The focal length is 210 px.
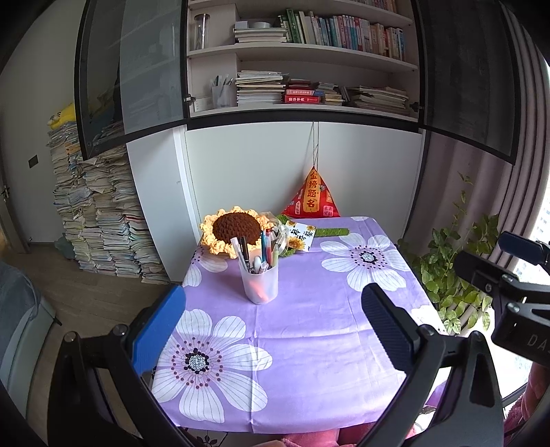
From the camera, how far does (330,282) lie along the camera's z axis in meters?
0.465

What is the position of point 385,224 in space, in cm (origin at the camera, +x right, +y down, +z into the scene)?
(56.4, 0.1, 99.0)

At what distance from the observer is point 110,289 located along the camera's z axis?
1.017 m

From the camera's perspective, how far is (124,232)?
960mm

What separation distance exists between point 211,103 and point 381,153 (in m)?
0.743

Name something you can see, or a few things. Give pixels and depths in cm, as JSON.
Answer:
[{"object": "green strip", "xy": [331, 231], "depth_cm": 61.5}, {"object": "red triangular pouch", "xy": [311, 201], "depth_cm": 74.7}, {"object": "translucent pen cup", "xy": [260, 282], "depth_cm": 38.3}, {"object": "purple flowered tablecloth", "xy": [309, 319], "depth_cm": 38.2}, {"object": "crocheted sunflower", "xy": [235, 230], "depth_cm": 53.5}, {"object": "small sunflower card", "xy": [300, 234], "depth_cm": 58.2}]

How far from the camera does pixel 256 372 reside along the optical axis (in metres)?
0.288

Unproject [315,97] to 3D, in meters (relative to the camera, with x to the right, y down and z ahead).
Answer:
(0.148, -0.485, 0.689)

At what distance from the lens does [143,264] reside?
3.481 feet

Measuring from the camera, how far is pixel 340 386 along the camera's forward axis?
25.7 cm

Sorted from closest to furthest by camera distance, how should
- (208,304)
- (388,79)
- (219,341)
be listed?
1. (219,341)
2. (208,304)
3. (388,79)

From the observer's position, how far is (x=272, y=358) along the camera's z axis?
312mm

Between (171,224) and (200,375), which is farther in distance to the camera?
(171,224)

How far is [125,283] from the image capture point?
3.532 feet

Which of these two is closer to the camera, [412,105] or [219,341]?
[219,341]

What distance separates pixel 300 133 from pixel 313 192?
23.3cm

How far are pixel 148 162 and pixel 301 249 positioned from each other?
66.7 cm

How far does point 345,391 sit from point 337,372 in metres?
0.040
